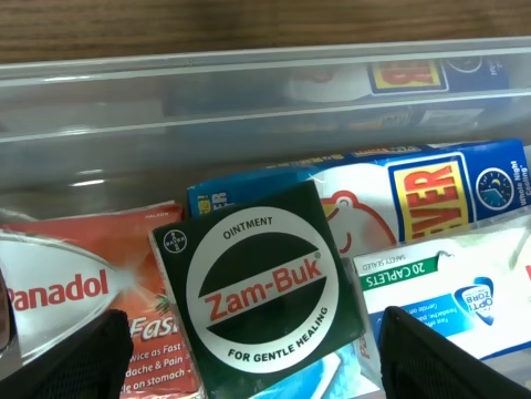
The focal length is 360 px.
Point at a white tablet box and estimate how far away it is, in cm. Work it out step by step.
Location: (509, 278)
Edge pixels: (474, 228), (509, 349)
Size in pixels = √((509 − 474)² + (349 − 228)²) = 126 px
Real size ≈ 4.5 cm
Depth = focal length × real size ÷ size in pixels = 360 × 4.5 ÷ 126 = 12.9 cm
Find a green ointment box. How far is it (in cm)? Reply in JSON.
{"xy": [260, 289], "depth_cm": 12.3}
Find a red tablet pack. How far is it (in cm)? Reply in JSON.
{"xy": [79, 293], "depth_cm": 12.9}
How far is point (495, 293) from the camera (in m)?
0.13
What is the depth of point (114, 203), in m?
0.17
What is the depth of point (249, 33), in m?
0.20
